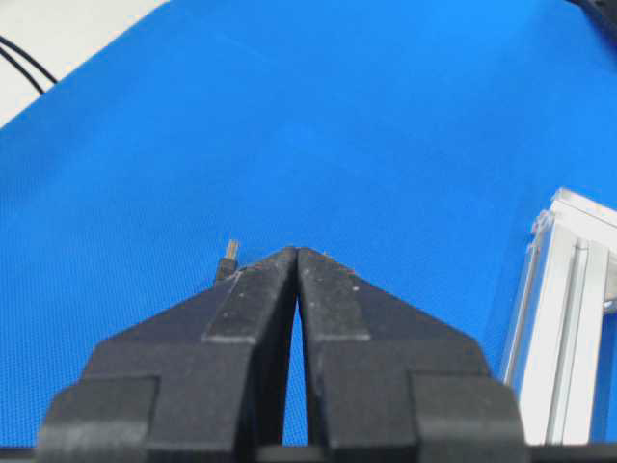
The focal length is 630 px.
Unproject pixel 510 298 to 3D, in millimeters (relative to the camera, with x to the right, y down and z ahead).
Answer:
(96, 27, 291)

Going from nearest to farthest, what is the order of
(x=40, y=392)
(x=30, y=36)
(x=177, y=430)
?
(x=177, y=430)
(x=40, y=392)
(x=30, y=36)

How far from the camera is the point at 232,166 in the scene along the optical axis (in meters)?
0.305

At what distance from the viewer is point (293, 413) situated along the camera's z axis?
0.243 meters

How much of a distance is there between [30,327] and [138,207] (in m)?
0.070

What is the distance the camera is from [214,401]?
6.7 centimetres

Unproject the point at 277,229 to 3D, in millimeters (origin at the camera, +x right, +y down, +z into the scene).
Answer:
(-13, -5, 290)

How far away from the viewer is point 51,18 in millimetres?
389

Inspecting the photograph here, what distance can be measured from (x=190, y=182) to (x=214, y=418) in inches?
9.32

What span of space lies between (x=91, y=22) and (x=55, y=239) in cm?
19.4

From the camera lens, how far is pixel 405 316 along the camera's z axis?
0.092 metres

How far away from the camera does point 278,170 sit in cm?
31.0

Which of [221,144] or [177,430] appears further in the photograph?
[221,144]

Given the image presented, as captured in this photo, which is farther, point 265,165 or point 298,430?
point 265,165

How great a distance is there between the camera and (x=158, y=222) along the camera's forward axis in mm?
276

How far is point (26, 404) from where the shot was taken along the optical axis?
0.720 feet

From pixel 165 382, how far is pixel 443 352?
0.033 meters

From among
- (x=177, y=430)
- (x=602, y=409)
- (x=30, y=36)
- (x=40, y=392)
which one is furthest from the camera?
(x=30, y=36)

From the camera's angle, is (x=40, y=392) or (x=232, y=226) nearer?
(x=40, y=392)

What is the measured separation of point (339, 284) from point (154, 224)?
0.178 meters

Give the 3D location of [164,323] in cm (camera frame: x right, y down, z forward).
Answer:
(-2.0, 1.2, 8.8)

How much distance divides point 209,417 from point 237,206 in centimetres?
22.9

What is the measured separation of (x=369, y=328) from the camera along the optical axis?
0.086 meters
